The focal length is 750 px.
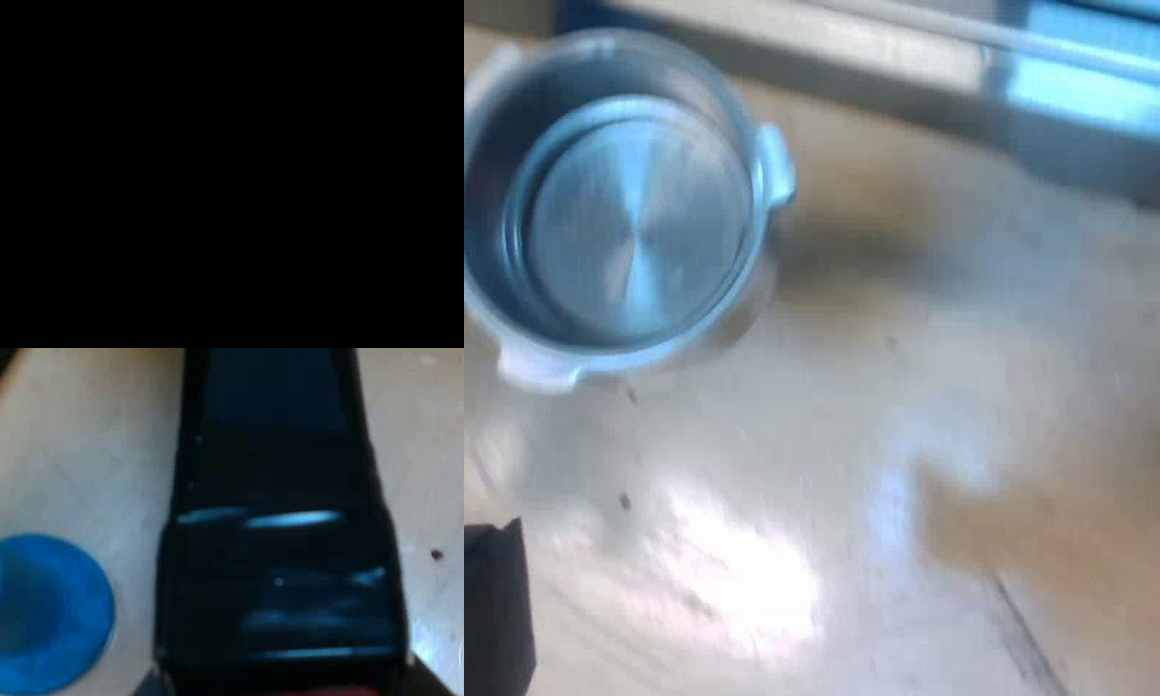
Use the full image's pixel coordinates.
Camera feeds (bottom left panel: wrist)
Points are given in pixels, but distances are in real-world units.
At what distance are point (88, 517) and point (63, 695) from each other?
0.058 meters

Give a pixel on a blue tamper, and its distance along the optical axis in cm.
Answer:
[19, 608], 19.4 cm

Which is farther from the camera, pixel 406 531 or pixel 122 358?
pixel 122 358

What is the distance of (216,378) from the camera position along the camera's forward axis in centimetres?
8.7

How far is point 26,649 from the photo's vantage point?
219 millimetres

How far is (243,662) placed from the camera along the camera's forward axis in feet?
0.235

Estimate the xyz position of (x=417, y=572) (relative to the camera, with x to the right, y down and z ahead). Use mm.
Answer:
(60, 16, 241)

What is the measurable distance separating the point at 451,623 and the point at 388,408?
0.076m

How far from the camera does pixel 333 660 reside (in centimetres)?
7.3

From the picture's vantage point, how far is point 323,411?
8.5 centimetres

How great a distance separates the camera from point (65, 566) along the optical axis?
23.2cm

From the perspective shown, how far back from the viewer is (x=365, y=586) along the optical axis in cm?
7.5

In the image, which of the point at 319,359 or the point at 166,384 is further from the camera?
the point at 166,384

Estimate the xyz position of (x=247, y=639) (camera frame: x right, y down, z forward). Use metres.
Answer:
(0.001, 0.011, 0.072)

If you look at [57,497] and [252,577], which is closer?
[252,577]

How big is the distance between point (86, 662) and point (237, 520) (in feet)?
0.537

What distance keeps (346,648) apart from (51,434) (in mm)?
205

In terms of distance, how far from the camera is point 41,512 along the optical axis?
0.829 feet
